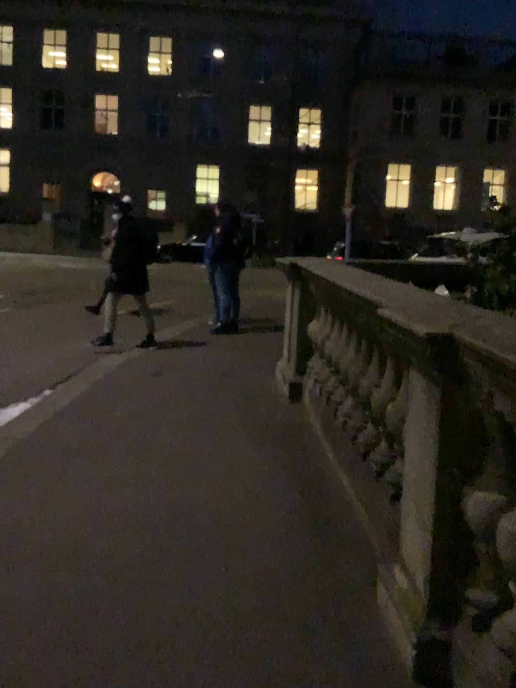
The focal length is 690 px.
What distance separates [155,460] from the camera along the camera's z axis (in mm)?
3848

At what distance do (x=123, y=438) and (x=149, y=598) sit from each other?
1.84 meters

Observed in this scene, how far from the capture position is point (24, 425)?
448 centimetres

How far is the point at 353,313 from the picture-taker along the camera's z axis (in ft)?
11.9

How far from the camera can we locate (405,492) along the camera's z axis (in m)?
2.20

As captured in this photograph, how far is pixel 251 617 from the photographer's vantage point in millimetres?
2364

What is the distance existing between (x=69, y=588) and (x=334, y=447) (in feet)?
6.01

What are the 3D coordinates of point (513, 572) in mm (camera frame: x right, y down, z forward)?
(638, 570, 1731)

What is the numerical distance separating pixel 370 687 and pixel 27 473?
7.34 ft

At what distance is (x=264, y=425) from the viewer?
4.58 m

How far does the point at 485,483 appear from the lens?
195cm

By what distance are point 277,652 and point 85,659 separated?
59cm

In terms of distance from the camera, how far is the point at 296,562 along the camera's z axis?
275cm

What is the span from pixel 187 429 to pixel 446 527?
257 centimetres

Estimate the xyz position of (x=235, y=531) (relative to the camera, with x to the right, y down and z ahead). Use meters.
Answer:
(-0.10, 0.81, 3.00)

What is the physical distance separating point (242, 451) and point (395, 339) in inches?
70.2

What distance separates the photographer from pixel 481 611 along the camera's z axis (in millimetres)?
1949

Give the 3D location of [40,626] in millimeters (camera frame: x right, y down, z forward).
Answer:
(-708, 922, 2283)
